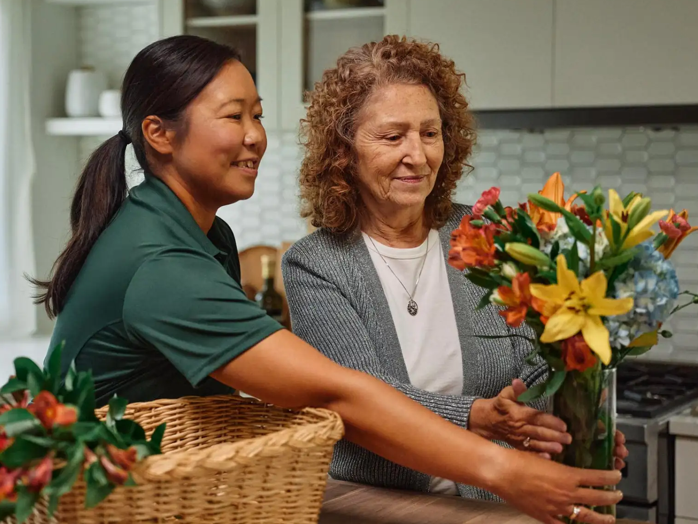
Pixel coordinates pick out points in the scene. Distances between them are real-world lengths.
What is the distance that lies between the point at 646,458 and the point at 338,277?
3.93ft

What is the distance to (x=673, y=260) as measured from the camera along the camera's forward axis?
312 cm

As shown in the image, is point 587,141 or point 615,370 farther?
point 587,141

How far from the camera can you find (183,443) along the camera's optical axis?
4.29 ft

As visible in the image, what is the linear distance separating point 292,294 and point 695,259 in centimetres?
189

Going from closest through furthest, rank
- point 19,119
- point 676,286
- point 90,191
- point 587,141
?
point 676,286
point 90,191
point 587,141
point 19,119

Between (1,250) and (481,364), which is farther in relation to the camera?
(1,250)

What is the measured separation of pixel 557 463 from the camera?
1144 millimetres

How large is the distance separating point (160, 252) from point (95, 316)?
15cm

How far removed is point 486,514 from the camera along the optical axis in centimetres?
138

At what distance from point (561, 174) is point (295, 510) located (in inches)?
92.9

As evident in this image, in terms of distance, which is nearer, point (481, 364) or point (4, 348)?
point (481, 364)

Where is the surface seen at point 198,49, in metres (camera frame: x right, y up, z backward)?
(-0.22, 0.31, -1.34)

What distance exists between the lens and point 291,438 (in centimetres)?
105

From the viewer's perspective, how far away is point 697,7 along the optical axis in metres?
2.63

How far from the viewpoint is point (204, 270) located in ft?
3.86

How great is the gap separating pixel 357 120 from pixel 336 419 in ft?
2.61

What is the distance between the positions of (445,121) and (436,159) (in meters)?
0.14

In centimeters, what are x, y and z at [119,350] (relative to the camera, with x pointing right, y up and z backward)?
(-32, -12, -126)

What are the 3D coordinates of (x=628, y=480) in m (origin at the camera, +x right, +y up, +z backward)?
(0.76, -0.59, -2.45)

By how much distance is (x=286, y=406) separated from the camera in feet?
4.00

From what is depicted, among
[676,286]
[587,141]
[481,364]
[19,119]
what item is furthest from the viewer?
[19,119]

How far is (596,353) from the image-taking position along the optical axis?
1016 mm
